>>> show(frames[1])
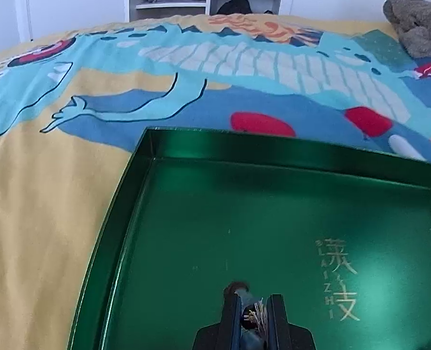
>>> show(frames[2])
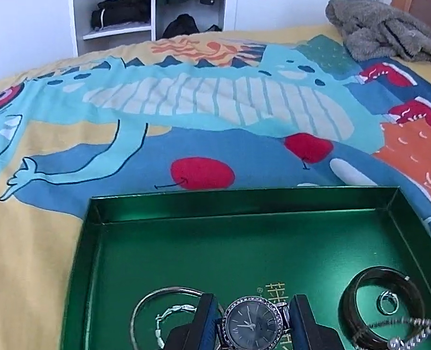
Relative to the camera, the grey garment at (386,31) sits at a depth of 21.8 inches.
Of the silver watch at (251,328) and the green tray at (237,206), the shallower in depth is the silver watch.
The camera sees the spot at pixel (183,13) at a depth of 56.3 inches.
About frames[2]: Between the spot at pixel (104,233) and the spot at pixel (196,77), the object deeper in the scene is the spot at pixel (196,77).
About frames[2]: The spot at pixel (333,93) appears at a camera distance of 20.4 inches.
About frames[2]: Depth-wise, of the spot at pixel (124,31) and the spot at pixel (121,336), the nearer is the spot at pixel (121,336).
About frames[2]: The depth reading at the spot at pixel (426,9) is 30.8 inches.
